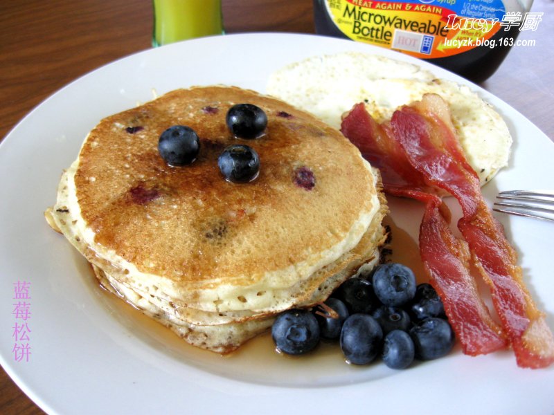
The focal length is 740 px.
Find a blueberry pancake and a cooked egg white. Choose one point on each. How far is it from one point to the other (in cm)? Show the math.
Blueberry pancake: at (216, 216), depth ≈ 25.5 cm
Cooked egg white: at (392, 94), depth ≈ 34.7 cm
Difference in the image plane ≈ 9.4 cm
Depth difference = 34.7 − 25.5 = 9.2 cm
Total distance = √(difference in the image plane² + depth difference²) = √(9.4² + 9.2²) = 13.2 cm
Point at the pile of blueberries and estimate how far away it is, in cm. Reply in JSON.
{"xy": [372, 320], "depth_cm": 25.0}
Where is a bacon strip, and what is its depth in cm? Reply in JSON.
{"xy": [431, 234], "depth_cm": 28.3}
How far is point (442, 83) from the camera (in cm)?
34.8
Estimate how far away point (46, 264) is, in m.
0.263
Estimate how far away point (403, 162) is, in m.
0.317
